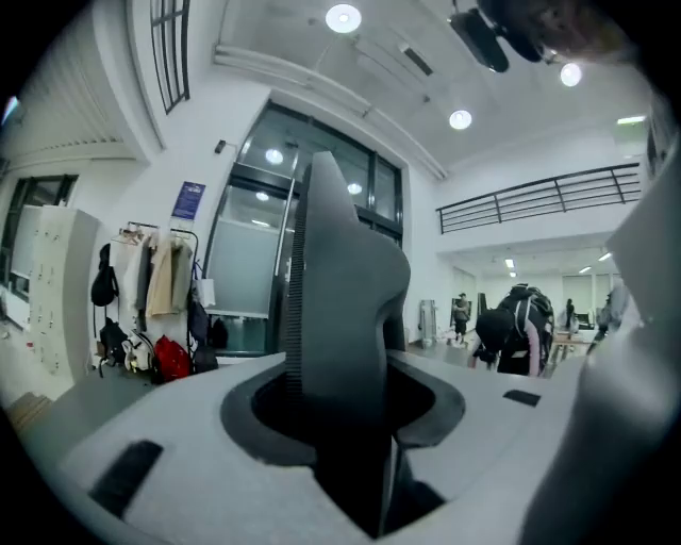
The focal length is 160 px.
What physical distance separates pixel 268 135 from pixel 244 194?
4.233 feet

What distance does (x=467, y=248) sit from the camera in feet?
10.99

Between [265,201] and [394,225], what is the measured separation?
9.027 feet

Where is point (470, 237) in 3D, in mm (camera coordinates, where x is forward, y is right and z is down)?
(3291, 3248, -767)

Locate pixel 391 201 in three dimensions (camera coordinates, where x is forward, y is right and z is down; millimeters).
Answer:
(3823, 1306, -1721)

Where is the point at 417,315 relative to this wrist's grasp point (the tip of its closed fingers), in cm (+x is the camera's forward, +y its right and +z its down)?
(331.8, 179.5, 103.8)

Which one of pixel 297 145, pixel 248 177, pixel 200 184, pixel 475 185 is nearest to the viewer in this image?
pixel 200 184

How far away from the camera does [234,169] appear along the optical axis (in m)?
1.86

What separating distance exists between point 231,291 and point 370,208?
3.03m

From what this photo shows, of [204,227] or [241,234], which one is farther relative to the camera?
[241,234]

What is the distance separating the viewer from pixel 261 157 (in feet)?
7.08

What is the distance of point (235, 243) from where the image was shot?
1.98 metres

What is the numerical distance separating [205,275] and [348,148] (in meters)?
3.76

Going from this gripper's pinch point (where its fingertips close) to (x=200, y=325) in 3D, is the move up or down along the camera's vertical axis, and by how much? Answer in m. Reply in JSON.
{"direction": "down", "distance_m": 0.478}

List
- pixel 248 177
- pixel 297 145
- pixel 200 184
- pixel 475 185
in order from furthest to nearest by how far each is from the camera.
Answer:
pixel 475 185 → pixel 297 145 → pixel 248 177 → pixel 200 184

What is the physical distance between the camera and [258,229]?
214.6 centimetres

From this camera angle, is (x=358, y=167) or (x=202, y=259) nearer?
(x=202, y=259)

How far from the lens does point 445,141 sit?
9.713 ft

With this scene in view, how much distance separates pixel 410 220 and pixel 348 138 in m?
2.45

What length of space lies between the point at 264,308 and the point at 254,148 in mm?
2584

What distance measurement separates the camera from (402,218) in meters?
3.77

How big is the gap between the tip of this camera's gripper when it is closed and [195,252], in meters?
1.90

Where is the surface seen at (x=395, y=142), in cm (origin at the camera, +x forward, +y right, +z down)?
(330.9, 139.9, -321.3)

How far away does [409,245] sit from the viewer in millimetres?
3546

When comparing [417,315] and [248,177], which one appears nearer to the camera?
[248,177]

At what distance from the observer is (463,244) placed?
3438mm

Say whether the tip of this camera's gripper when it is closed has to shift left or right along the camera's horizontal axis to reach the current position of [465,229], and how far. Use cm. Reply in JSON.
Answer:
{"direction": "right", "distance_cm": 320.5}
